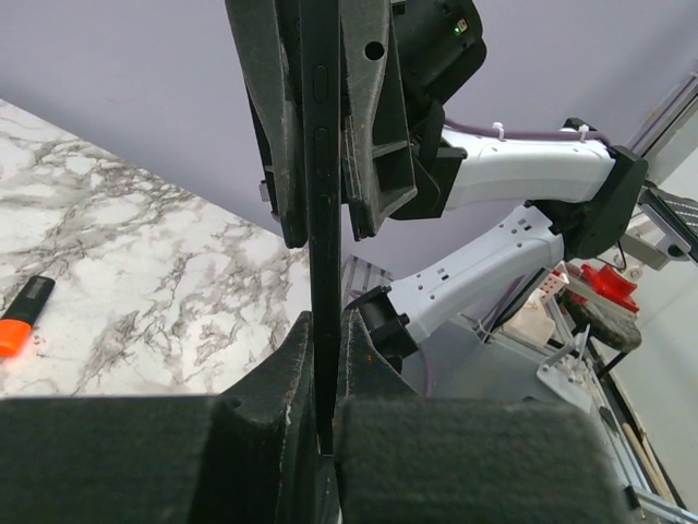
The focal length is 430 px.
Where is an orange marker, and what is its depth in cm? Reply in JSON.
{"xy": [17, 321], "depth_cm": 41.5}
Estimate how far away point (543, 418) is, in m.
0.033
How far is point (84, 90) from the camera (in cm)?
71.4
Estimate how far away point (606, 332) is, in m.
1.413
